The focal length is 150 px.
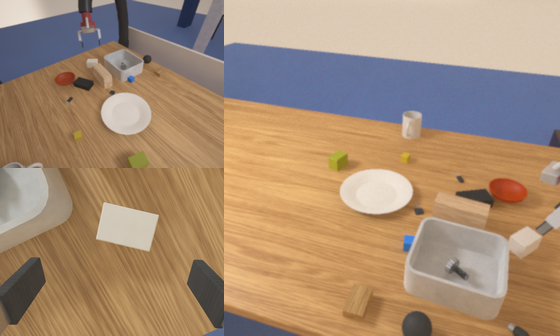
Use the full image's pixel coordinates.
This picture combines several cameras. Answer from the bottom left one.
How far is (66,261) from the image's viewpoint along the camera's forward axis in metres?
0.23

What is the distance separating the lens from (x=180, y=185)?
21.1cm

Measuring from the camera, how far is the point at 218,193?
0.21 meters

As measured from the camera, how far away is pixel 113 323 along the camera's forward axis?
0.24m

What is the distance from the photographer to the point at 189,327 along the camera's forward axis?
0.23 meters

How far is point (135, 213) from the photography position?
6.96 inches

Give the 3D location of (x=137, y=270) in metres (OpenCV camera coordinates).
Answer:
(0.039, 0.028, 0.227)

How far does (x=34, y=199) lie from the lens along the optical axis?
0.726ft

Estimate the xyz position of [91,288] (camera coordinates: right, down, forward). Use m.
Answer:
(-0.031, 0.057, 0.234)

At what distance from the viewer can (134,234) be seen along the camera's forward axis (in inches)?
7.06

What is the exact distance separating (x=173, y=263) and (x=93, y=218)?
0.13m

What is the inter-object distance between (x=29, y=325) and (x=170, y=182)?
1.002 feet
